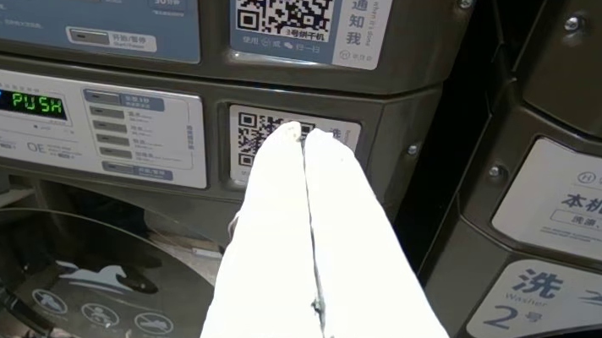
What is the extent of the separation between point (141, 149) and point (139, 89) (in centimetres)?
6.3

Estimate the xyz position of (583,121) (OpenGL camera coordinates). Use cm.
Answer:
(18.4, 3.1, -38.1)

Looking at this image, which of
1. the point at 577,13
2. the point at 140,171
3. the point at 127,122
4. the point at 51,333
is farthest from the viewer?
the point at 51,333

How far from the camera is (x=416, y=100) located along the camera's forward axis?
408mm

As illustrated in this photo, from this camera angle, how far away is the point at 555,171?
0.417 metres

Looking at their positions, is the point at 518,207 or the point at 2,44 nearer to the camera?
the point at 2,44

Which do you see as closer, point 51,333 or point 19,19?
point 19,19

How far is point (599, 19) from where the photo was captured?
1.123 ft

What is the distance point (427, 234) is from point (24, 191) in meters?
0.418

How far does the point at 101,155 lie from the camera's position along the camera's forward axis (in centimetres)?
45.7

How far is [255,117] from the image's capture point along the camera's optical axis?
0.417 m

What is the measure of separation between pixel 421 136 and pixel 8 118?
33.7 cm

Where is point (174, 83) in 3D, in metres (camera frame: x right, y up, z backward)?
(-0.091, 0.062, -0.394)

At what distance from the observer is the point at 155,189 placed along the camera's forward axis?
48.6 centimetres

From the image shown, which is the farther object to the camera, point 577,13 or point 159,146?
point 159,146

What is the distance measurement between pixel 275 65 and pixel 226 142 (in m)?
0.087

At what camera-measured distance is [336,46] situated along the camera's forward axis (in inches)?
14.46

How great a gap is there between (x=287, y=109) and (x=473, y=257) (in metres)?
0.235

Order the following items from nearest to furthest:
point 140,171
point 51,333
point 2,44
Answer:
1. point 2,44
2. point 140,171
3. point 51,333

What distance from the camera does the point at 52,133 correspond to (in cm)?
44.5

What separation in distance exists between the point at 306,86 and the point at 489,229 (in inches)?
8.35

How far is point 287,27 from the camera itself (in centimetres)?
35.9

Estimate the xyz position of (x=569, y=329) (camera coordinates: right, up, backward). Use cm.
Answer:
(25.4, -15.4, -54.8)
